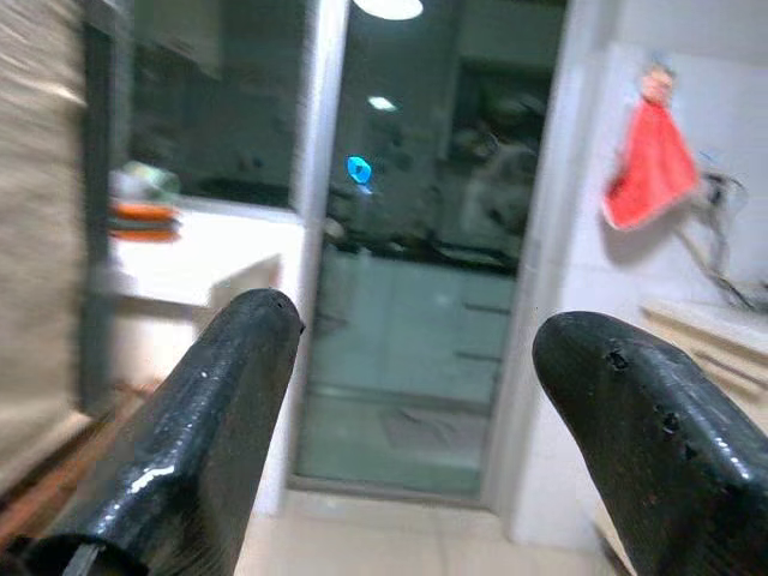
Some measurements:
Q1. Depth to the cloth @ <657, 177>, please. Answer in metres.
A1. 0.935 meters.

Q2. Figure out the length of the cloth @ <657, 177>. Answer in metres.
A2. 0.206 meters.

